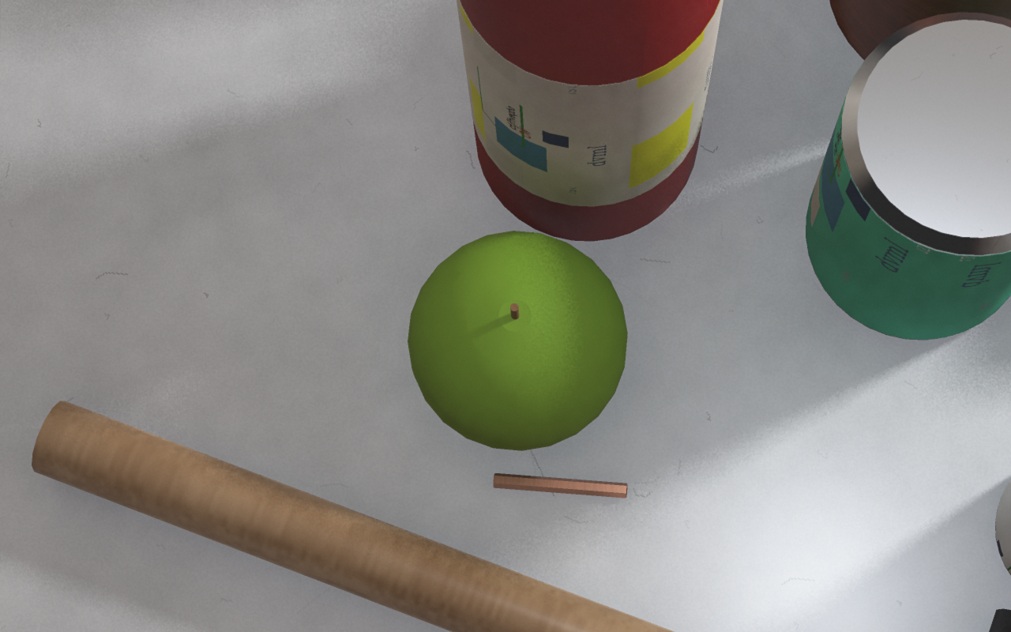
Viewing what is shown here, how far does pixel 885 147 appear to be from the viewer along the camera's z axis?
626 mm

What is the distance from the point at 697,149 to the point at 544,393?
0.404 ft

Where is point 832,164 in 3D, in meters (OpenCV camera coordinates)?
(0.098, -0.045, 0.655)

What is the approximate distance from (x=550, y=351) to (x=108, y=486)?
151 mm

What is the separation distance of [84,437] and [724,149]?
234 mm

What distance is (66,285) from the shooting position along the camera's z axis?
738 mm

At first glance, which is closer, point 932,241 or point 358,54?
point 932,241

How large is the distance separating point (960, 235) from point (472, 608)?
7.51 inches

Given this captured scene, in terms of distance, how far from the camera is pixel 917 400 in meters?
0.720

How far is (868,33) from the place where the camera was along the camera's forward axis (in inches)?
28.72

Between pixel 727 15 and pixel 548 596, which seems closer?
pixel 548 596

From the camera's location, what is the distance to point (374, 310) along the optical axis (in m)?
0.733

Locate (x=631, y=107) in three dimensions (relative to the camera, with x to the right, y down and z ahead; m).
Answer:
(0.035, -0.059, 0.613)

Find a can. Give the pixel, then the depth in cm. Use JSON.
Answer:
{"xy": [920, 182], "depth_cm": 62.3}

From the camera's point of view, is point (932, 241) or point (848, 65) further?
point (848, 65)

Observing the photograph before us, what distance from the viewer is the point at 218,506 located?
0.692m

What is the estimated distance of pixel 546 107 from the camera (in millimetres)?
613

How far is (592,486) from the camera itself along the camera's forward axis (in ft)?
2.335
